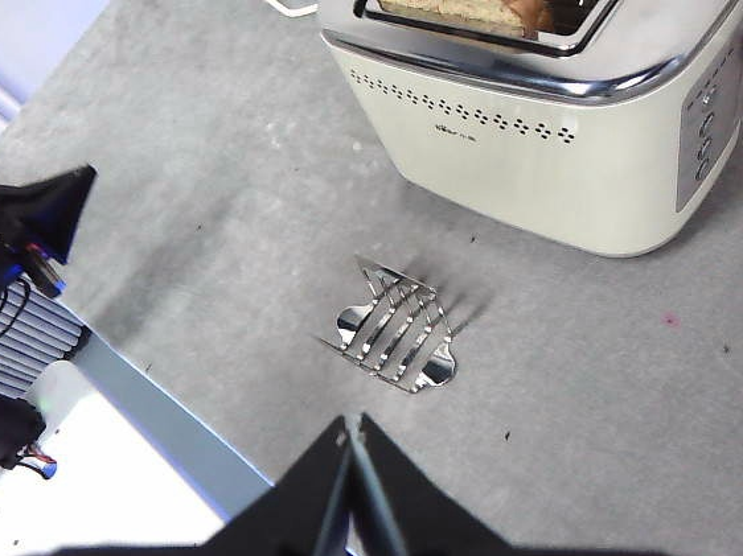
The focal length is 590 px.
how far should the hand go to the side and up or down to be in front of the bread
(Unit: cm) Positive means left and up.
(-7.5, 10.4)
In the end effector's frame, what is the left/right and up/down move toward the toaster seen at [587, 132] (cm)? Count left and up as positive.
(-12.2, 4.8)
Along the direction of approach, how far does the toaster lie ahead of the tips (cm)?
22.1
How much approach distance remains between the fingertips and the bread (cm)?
25.4
